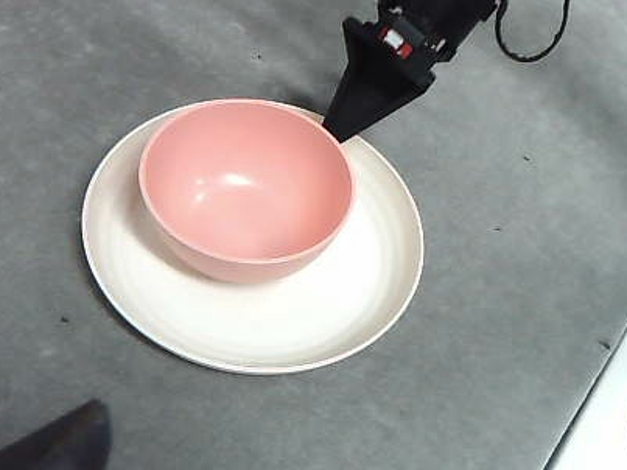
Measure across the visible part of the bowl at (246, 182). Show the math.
Actual span ≈ 11.6 cm
Opposite edges: (200, 103), (297, 268)
Span in pixels = √((297 - 200)² + (268 - 103)²) = 191 px
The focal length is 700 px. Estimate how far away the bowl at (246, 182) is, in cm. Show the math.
Distance = focal length × actual span / span in pixels = 700 × 11.6 / 191 = 42.5 cm
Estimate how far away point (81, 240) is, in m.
0.417
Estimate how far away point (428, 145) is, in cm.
53.6
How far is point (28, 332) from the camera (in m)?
0.377
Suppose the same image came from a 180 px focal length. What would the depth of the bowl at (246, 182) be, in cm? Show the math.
Distance = focal length × actual span / span in pixels = 180 × 11.6 / 191 = 10.9 cm
